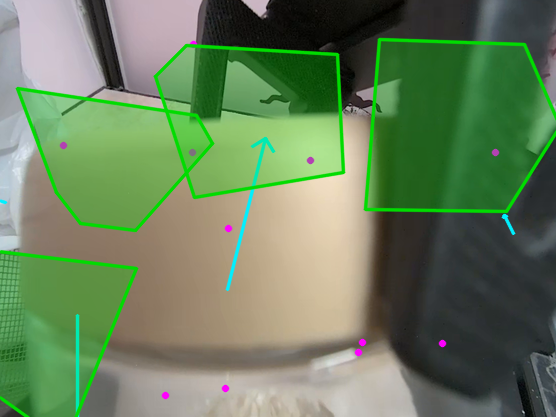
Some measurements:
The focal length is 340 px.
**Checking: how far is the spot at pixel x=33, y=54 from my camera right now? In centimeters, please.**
60.7 cm

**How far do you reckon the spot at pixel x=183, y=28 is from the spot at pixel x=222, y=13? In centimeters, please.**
67.4 cm

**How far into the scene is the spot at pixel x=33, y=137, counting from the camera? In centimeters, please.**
16.7 cm

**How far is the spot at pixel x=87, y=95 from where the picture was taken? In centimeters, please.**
75.2 cm

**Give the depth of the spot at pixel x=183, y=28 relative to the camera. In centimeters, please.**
67.9 cm

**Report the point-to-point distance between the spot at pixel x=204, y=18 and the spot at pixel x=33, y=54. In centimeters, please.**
71.9 cm

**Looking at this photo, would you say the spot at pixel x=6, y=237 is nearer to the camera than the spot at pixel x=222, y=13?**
No

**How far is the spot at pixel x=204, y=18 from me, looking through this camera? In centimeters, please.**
10.3 cm

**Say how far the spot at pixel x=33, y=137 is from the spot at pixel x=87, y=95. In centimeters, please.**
70.4 cm

